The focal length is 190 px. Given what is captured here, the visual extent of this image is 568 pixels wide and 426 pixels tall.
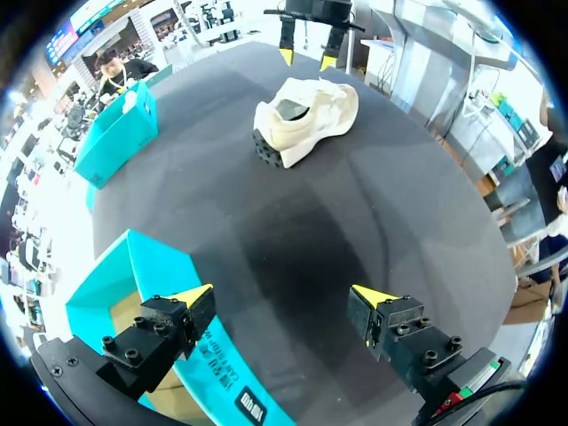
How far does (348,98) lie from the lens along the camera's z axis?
0.328 m

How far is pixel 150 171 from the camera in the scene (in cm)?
39.0

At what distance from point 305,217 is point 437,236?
0.262m

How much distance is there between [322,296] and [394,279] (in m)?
0.122

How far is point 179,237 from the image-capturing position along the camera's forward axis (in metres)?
0.312

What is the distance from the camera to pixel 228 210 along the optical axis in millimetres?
322

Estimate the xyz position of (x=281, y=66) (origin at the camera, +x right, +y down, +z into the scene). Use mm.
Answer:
(-2, -561, 531)

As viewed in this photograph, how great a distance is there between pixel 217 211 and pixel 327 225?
19.1 centimetres

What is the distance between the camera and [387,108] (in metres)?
0.397

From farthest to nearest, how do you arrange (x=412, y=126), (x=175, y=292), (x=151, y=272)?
1. (x=412, y=126)
2. (x=175, y=292)
3. (x=151, y=272)

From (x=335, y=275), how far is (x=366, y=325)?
7.54 inches

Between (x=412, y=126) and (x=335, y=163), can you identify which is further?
(x=412, y=126)

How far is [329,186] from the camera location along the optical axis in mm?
321

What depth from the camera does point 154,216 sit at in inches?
13.22

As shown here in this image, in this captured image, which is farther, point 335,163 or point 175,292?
point 335,163

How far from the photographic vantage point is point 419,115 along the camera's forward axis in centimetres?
57.7

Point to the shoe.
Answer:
(302,116)

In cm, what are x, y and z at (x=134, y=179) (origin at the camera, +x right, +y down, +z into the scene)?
(-40.5, -10.3, 39.0)
